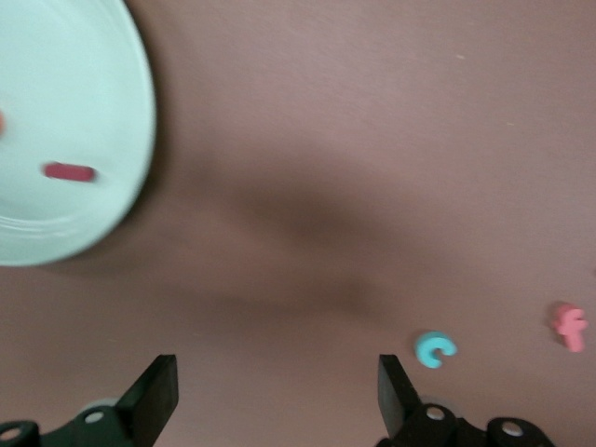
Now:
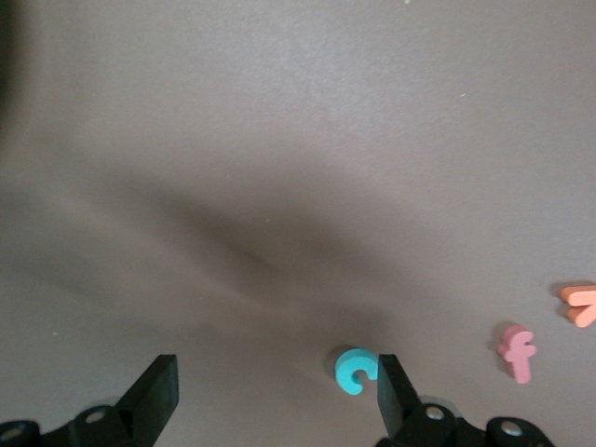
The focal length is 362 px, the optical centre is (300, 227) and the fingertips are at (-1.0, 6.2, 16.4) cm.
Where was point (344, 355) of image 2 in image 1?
[423, 336]
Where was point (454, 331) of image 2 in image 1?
[513, 312]
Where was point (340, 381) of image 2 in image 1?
[420, 357]
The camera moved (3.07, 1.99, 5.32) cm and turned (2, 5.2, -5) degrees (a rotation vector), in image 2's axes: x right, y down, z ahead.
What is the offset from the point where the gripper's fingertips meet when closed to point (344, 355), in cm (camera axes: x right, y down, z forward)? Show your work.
Same point in image 1: (423, 336)
Lens distortion: small
Corrected for the turn = (423, 336) rotated by (-2, -5.2, 5) degrees = (378, 356)
Disparity in x = 378 − 344 = 34 px
Pixels from centre = 378 − 300 = 78 px
Depth = (focal length × move right − pixels from centre × move ahead) ÷ disparity = (362 × 3.07 − 78 × 5.32) ÷ 34 = (1111.34 − 414.96) ÷ 34 = 696.38 ÷ 34 = 20.5 cm
Right of the camera = (x − centre x) × depth ÷ focal length = (344 − 300) × 20.5 ÷ 362 = 2.5 cm
Down from the camera = (y − centre y) × depth ÷ focal length = (355 − 227) × 20.5 ÷ 362 = 7.2 cm
From the fingertips = (right, down, depth) − fingertips = (2.5, 7.2, 20.5) − (-1.0, 6.2, 16.4) = (3.5, 1.0, 4.1) cm
Is that point where the fingertips would close? no
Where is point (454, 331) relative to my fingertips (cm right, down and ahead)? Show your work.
Same point in image 1: (513, 312)
Lens distortion: small, but there's too little parallax to triangulate reliably
Depth by eye ≈ 20.1 cm
Right of the camera = (x − centre x) × depth ÷ focal length = (454 − 300) × 20.1 ÷ 362 = 8.6 cm
Down from the camera = (y − centre y) × depth ÷ focal length = (331 − 227) × 20.1 ÷ 362 = 5.8 cm
From the fingertips = (right, down, depth) − fingertips = (8.6, 5.8, 20.1) − (-1.0, 6.2, 16.4) = (9.6, -0.4, 3.7) cm
Is that point where the fingertips would close? no
